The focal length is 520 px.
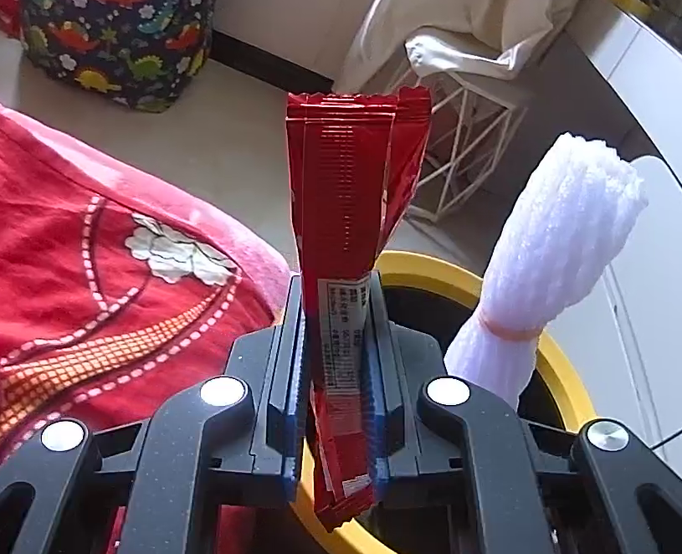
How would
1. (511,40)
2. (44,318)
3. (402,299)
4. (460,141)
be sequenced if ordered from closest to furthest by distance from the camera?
1. (44,318)
2. (402,299)
3. (511,40)
4. (460,141)

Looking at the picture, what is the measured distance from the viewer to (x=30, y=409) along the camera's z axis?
22.5 centimetres

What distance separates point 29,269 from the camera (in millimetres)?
276

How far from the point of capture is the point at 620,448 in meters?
0.069

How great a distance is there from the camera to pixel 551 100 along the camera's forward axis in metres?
1.305

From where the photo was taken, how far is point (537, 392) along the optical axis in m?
0.407

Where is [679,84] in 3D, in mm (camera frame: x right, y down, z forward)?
(550, -279, 657)

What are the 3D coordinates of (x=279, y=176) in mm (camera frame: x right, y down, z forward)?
(-151, -246, 1252)

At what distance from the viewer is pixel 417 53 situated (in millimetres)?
1082

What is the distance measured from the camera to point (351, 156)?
96 mm

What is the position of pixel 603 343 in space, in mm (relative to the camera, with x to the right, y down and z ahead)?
(383, 113, 689)

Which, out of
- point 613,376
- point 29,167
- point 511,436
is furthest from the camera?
point 613,376

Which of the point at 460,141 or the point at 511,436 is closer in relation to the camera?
the point at 511,436

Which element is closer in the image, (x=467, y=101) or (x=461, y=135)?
(x=467, y=101)

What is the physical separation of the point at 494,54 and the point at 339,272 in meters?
1.196

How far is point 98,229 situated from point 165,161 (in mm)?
880

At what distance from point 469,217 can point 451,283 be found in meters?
1.082

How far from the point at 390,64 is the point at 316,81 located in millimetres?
308

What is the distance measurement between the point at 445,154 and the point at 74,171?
113.9 centimetres

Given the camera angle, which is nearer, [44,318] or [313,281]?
[313,281]

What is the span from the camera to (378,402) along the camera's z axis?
3.37 inches

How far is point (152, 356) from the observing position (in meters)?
0.279

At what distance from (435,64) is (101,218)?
0.931m
